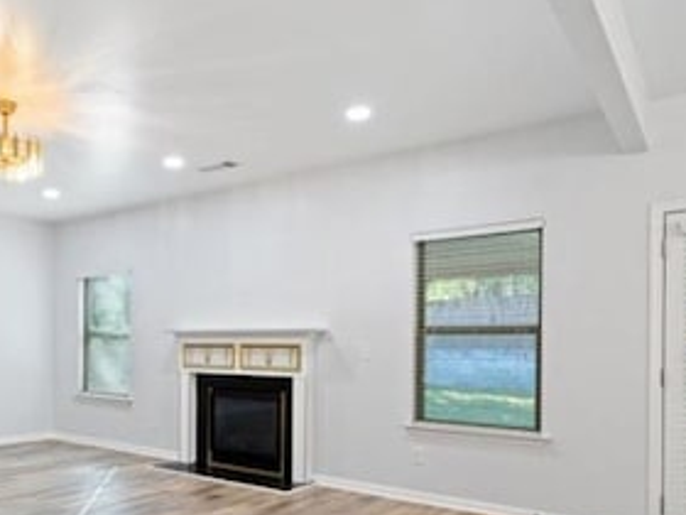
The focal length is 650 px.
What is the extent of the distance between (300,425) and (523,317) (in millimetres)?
2000

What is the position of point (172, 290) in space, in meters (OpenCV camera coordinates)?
(-1.88, 0.36, 6.86)

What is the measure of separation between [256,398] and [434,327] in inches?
69.5

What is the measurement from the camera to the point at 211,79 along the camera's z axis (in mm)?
3914

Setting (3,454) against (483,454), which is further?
(3,454)

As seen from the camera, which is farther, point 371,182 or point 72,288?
point 72,288

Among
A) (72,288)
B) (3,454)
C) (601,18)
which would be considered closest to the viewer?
(601,18)

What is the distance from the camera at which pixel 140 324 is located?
7048 mm

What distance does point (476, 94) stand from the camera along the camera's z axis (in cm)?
456

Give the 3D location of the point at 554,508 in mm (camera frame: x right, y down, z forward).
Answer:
(1398, 1772, 4881)

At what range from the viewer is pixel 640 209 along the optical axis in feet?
16.1

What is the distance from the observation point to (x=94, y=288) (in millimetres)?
7632

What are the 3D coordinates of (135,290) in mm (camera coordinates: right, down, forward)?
(-2389, 373, 7106)

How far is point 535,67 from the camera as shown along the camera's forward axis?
420cm

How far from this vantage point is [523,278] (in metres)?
5.31

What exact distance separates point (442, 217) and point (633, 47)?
6.08ft

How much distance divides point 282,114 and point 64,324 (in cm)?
468

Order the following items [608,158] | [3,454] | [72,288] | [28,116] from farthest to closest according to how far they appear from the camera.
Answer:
[72,288], [3,454], [608,158], [28,116]

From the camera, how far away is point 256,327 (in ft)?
20.5

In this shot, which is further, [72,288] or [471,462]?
[72,288]

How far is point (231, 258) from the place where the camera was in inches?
256

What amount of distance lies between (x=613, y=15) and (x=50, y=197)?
5290 mm

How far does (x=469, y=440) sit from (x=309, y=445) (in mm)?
1353
